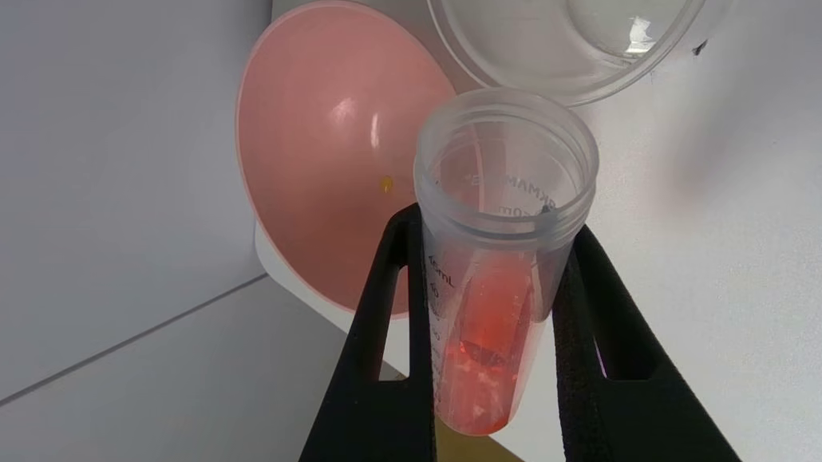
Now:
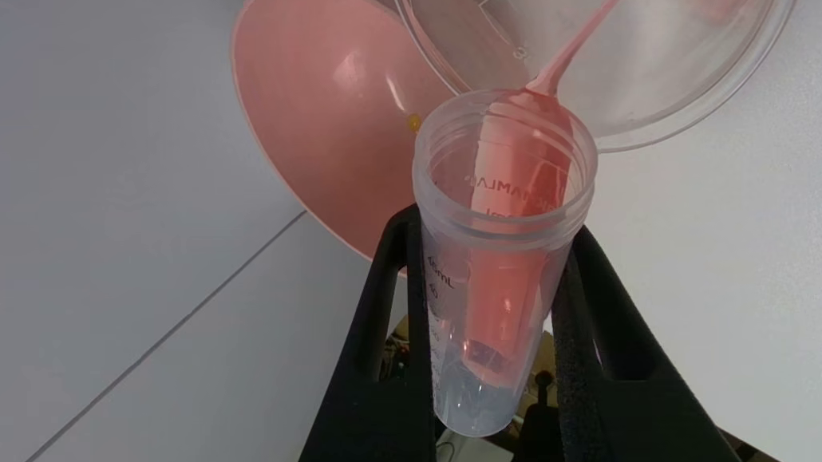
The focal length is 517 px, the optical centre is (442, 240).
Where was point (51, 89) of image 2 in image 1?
[64, 57]
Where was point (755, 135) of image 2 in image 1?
[685, 196]
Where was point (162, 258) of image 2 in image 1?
[97, 268]
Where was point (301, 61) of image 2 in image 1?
[302, 92]
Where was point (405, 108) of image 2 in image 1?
[379, 159]
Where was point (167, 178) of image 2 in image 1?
[134, 185]
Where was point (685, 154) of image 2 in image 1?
[627, 214]
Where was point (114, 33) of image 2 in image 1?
[139, 33]
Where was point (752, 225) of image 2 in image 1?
[683, 286]
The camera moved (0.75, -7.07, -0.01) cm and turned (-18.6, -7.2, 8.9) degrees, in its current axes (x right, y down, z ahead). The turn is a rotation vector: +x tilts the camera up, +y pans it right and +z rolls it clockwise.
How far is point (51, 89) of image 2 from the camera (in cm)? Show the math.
Match in image 1: (64, 57)
Lens distortion: small
With the camera's turn undone = (64, 57) rotated by (18.6, 7.2, -8.9) degrees = (68, -69)
Shift in y = -69 - 89 = -158 px
Pixels from centre = -69 - 240 = -309 px
Depth = (focal length * move down - pixels from centre * move ahead) / shift = (517 * (-7.07) - (-309) * (-0.01)) / (-158) = (-3655.19 - 3.09) / (-158) = -3658.28 / (-158) = 23.2 cm
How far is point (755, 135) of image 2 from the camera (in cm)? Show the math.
Match in image 1: (685, 196)
Lens distortion: small
With the camera's turn undone = (685, 196) rotated by (18.6, 7.2, -8.9) degrees = (775, -46)
Shift in y = -46 - 135 = -181 px
Pixels from centre = -46 - 240 = -286 px
Depth = (focal length * move down - pixels from centre * move ahead) / shift = (517 * (-7.07) - (-286) * (-0.01)) / (-181) = (-3655.19 - 2.86) / (-181) = -3658.05 / (-181) = 20.2 cm
